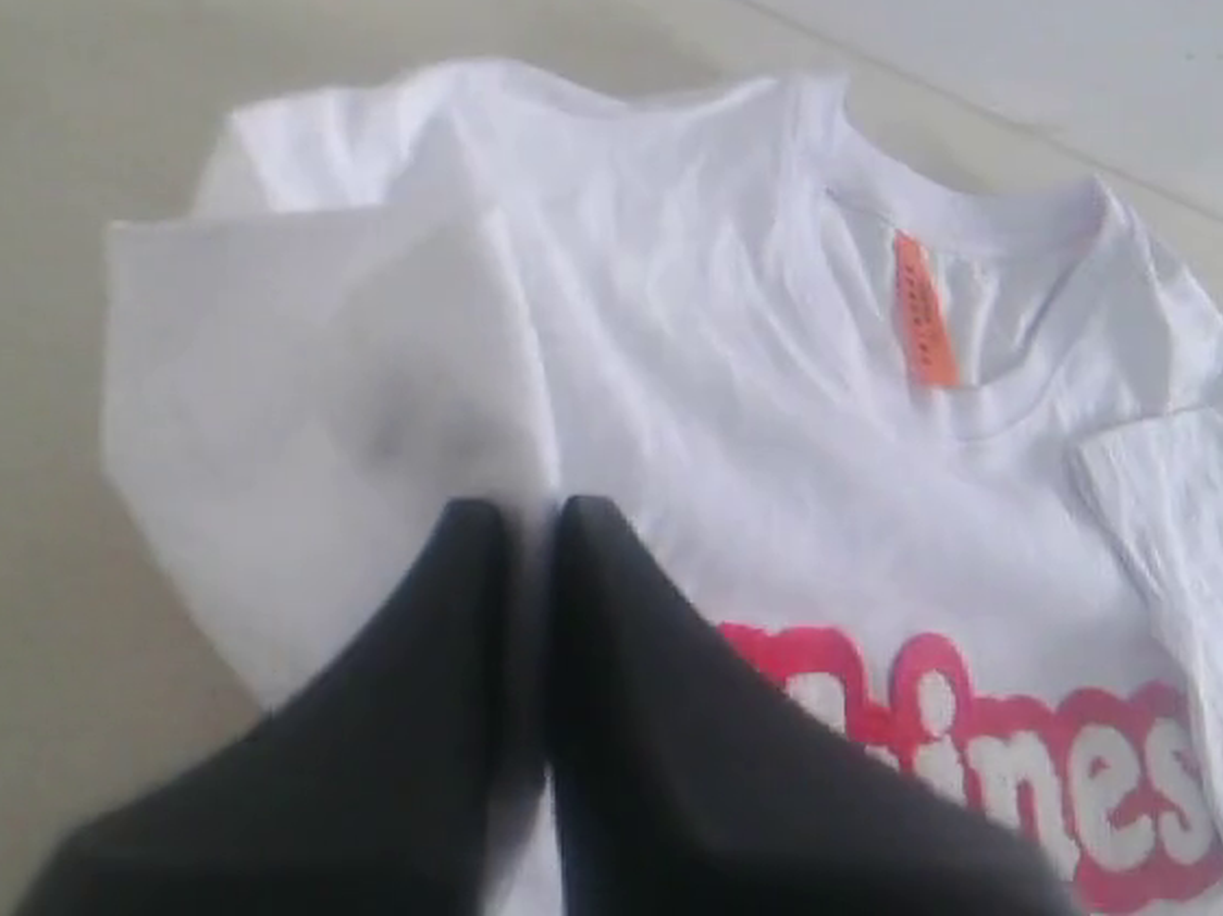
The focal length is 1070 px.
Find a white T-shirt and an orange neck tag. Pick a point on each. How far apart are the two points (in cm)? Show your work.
White T-shirt: pixel (982, 568), depth ~ 33.1 cm
Orange neck tag: pixel (915, 296), depth ~ 35.3 cm
Difference in the image plane ~ 8.5 cm
Depth difference = 35.3 - 33.1 = 2.2 cm
Distance = sqrt(difference in the image plane**2 + depth difference**2) = sqrt(8.5**2 + 2.2**2) = 8.8 cm
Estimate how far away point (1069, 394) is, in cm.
39.1
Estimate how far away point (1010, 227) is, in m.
0.397
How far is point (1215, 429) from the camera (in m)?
0.440
